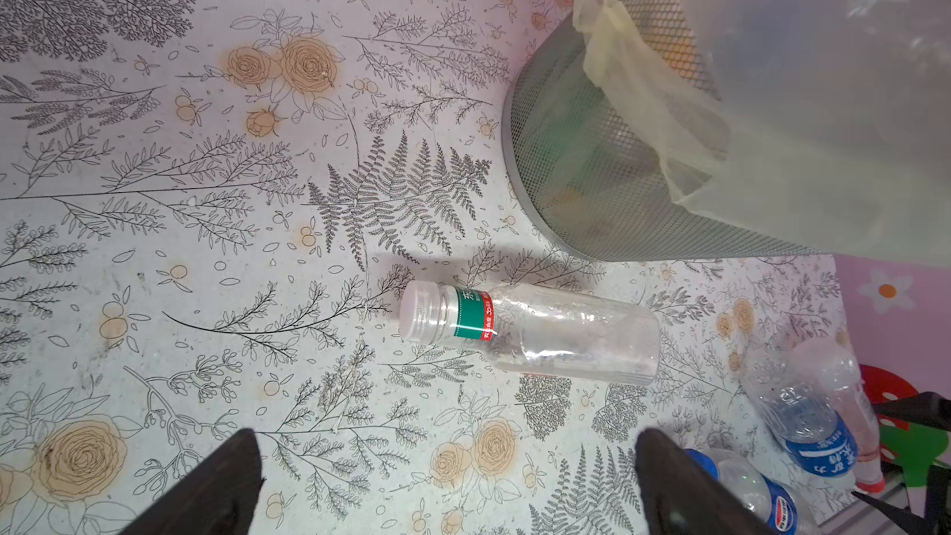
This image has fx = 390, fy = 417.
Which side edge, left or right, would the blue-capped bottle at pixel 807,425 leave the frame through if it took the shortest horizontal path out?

right

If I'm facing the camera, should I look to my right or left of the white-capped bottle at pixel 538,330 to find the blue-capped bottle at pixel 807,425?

left

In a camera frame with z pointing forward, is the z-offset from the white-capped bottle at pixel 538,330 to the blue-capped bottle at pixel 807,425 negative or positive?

positive

